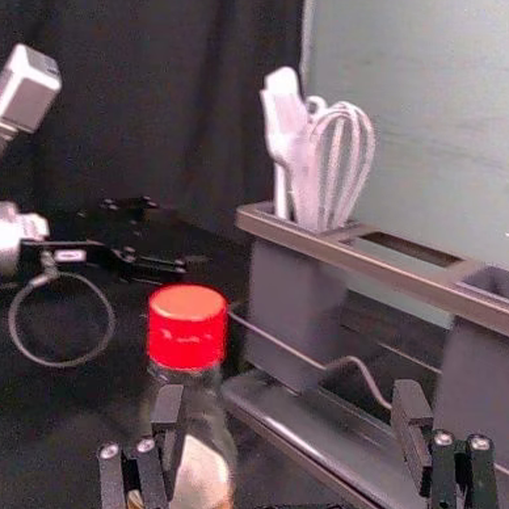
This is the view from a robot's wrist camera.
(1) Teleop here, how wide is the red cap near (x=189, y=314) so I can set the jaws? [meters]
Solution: Something like 0.028 m.
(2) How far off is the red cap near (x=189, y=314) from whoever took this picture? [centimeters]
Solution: The camera is 18.9 cm from the red cap near (x=189, y=314).
